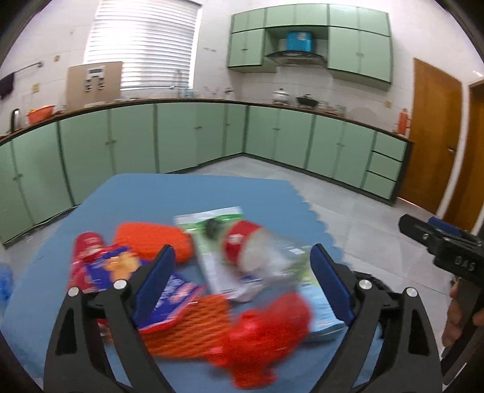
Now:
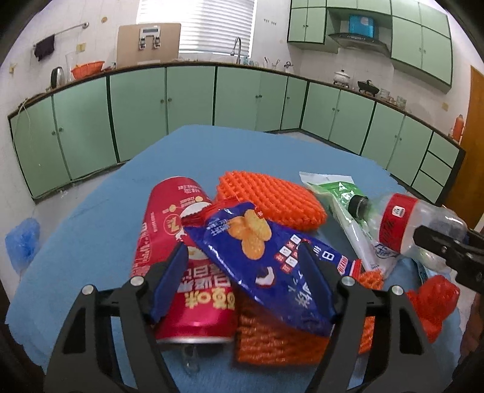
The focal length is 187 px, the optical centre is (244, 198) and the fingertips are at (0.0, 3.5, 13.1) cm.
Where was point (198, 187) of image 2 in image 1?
[99, 238]
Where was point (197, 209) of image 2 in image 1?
[92, 253]
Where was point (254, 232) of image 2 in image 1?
[124, 267]
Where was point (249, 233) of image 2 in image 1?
[119, 268]
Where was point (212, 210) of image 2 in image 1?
[100, 253]
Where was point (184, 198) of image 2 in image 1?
[86, 247]
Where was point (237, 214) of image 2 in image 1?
[114, 255]
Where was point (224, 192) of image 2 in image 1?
[115, 239]
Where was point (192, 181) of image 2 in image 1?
[95, 234]
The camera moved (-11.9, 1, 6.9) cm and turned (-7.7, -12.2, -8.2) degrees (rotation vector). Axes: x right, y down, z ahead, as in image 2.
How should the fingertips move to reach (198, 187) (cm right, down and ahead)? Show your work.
Match in image 1: (99, 238)
Lens distortion: too large to triangulate
Estimated depth ≈ 16.9 cm
Right of the camera ≈ -4.3 cm
Down from the camera ≈ -1.1 cm
Offset = (right, down, depth) - fingertips = (-4.3, -1.1, 16.9) - (0.0, 3.5, 13.1) = (-4.3, -4.6, 3.8) cm
Would the fingertips close on that exact spot? no
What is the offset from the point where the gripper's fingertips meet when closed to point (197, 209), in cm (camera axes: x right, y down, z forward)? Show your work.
Match in image 1: (92, 253)
Lens distortion: too large to triangulate
Estimated depth ≈ 14.1 cm
Right of the camera = (x - centre x) × depth / focal length = (197 - 244) × 14.1 / 187 = -3.5 cm
Down from the camera = (y - centre y) × depth / focal length = (209 - 198) × 14.1 / 187 = 0.8 cm
Offset = (right, down, depth) - fingertips = (-3.5, 0.8, 14.1) - (0.0, 3.5, 13.1) = (-3.5, -2.7, 1.0) cm
Would the fingertips close on that exact spot? no
